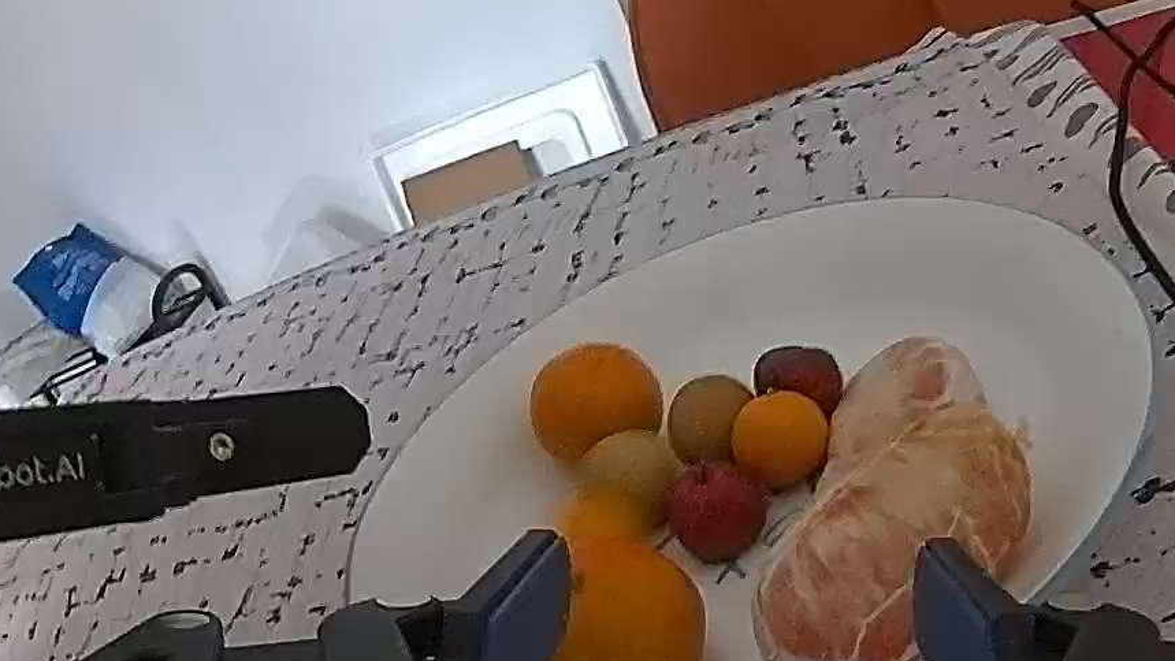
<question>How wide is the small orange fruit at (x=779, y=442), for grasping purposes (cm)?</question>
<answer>around 2.4 cm</answer>
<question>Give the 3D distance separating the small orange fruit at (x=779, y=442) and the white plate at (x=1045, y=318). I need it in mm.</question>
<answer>around 74 mm</answer>
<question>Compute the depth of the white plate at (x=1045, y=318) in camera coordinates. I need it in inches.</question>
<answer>around 9.9 in</answer>
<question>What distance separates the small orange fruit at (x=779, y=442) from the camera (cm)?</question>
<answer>around 25.2 cm</answer>
